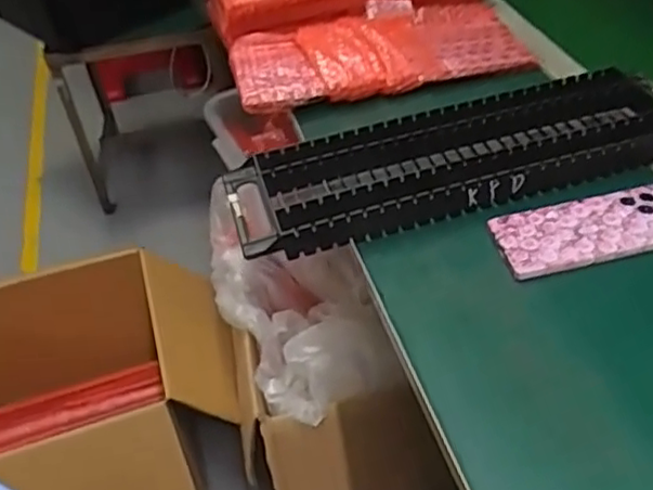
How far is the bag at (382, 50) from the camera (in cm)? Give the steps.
Edge pixels: (234, 82), (503, 23)
True span ~ 33.3 cm
Span in the image = sqrt((503 - 234)**2 + (82 - 23)**2) = 275 px
Focal length ~ 710 px
Depth = focal length * true span / span in the image = 710 * 33.3 / 275 = 86.0 cm
